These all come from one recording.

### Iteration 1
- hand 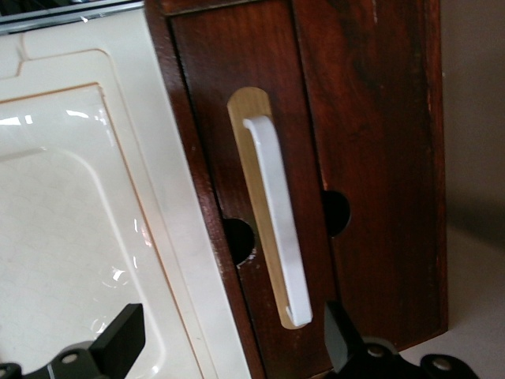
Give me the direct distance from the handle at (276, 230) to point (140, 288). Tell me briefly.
Around 0.118 m.
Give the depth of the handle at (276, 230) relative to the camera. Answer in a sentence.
The camera is 0.208 m from the handle at (276, 230).
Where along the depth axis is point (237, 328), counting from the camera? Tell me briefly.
Roughly 0.263 m.

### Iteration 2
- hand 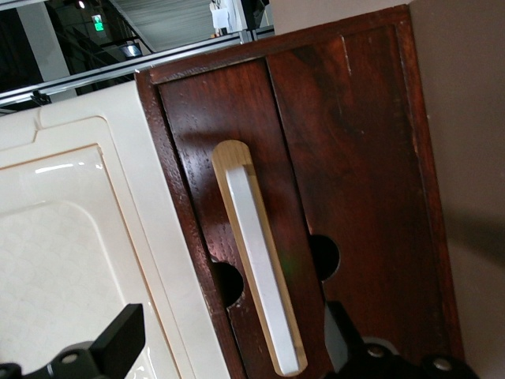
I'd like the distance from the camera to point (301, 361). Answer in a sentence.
The camera is 0.232 m from point (301, 361).
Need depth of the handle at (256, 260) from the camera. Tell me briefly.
0.212 m or so.

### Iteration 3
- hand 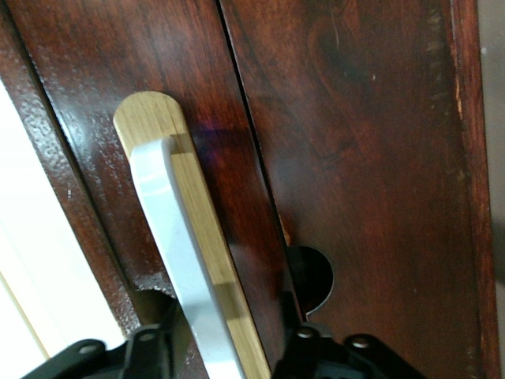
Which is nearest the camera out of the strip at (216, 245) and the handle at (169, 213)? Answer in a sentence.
Pretty sure it's the handle.

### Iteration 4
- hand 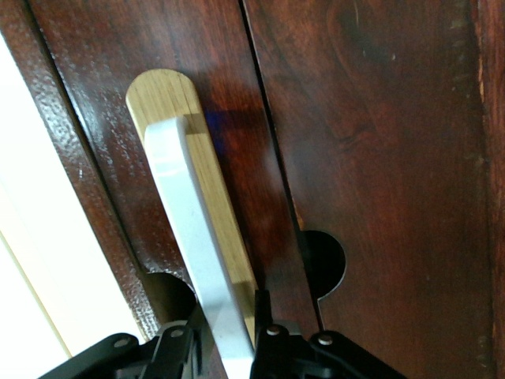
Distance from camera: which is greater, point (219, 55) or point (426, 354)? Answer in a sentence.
It's point (426, 354).
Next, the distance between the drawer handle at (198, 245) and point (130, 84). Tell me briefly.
0.074 m or so.
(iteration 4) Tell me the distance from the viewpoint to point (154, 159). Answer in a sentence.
That's 0.108 m.

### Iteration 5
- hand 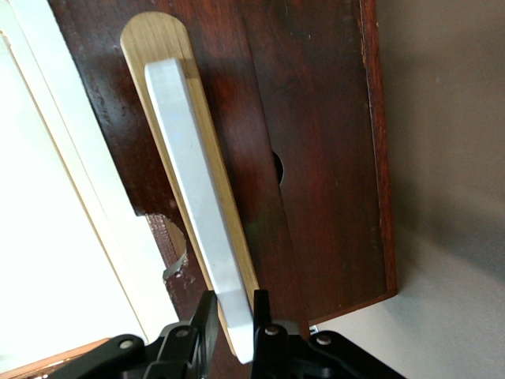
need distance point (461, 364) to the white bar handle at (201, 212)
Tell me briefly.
Around 0.257 m.
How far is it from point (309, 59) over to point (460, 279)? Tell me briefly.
Roughly 0.193 m in a straight line.
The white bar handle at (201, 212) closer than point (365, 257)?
Yep

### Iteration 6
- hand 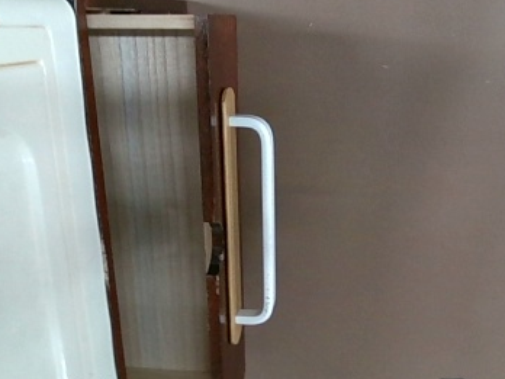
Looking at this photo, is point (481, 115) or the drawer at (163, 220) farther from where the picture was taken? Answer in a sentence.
Point (481, 115) is more distant.
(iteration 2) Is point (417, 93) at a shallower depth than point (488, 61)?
Nope
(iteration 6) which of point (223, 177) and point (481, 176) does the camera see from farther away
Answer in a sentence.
That's point (481, 176).
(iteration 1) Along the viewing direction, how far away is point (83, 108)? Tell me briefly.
Estimated at 0.192 m.
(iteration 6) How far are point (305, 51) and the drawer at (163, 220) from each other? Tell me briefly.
Roughly 0.218 m.
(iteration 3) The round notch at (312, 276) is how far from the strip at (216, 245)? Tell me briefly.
Approximately 0.054 m.
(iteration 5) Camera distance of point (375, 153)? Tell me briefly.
Close to 0.256 m.
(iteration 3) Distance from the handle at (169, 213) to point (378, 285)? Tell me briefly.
Roughly 0.120 m.
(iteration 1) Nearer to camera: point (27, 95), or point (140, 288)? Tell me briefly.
Looks like point (27, 95).
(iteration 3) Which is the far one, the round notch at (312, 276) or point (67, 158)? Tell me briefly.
The round notch at (312, 276).
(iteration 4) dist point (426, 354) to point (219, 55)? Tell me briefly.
Best guess: 0.201 m.
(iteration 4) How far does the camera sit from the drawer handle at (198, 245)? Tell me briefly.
Around 0.115 m.
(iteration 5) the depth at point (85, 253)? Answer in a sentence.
The depth is 0.248 m.
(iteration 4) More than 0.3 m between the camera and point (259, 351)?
Nope
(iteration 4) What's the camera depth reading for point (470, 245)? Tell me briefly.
0.163 m.
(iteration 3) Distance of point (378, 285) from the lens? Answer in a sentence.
It's 0.165 m away.
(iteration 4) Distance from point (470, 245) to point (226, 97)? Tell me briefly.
About 0.148 m.
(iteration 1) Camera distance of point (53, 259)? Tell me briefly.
About 0.217 m.
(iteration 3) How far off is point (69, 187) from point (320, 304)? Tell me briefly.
Roughly 0.137 m in a straight line.
